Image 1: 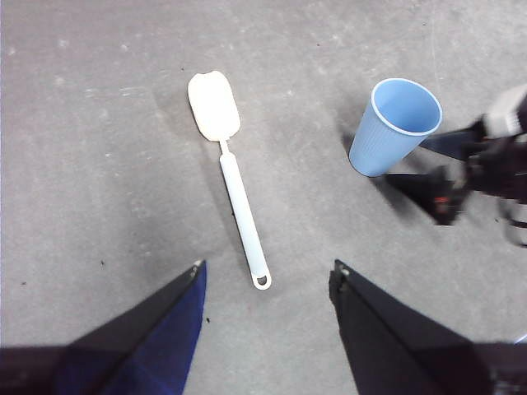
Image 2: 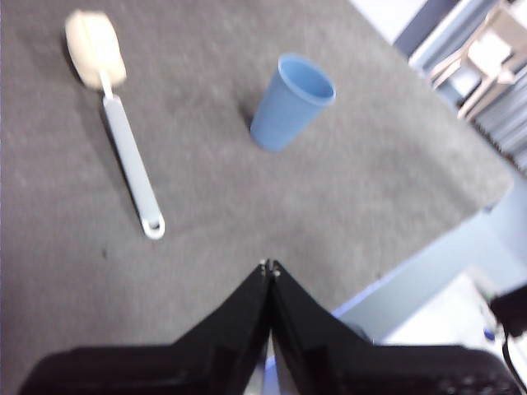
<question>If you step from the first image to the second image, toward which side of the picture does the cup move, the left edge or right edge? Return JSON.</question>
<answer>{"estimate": "left edge"}</answer>
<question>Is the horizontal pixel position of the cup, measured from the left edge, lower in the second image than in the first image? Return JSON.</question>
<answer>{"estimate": "yes"}</answer>
